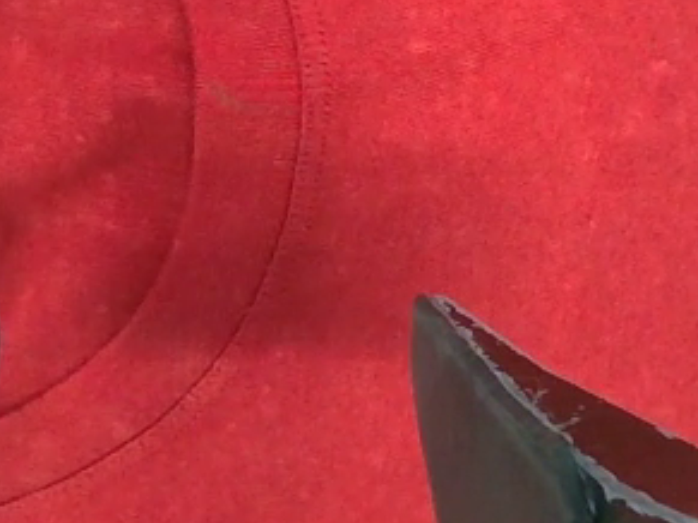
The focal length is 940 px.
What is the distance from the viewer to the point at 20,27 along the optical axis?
0.565 ft

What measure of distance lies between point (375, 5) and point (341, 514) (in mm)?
108

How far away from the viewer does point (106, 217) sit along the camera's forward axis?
186 millimetres

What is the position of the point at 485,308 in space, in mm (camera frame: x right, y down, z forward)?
(27, 9, 193)

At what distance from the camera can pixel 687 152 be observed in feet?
0.603

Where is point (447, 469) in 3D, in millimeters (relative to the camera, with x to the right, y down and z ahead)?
(13, 27, 129)

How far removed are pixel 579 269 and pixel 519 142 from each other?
0.029 metres

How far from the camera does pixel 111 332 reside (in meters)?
0.195

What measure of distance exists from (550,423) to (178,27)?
0.365 feet

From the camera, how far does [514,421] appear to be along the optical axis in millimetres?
98

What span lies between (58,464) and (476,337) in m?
0.117

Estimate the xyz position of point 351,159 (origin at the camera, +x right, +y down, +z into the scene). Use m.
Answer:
(0.000, -0.020, 0.182)

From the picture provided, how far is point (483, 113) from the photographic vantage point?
180 millimetres

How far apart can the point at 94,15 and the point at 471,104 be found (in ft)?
0.243

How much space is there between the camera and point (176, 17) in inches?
6.82

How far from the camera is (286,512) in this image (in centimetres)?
20.7

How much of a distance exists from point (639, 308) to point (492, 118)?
0.159ft

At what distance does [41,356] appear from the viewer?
0.642ft
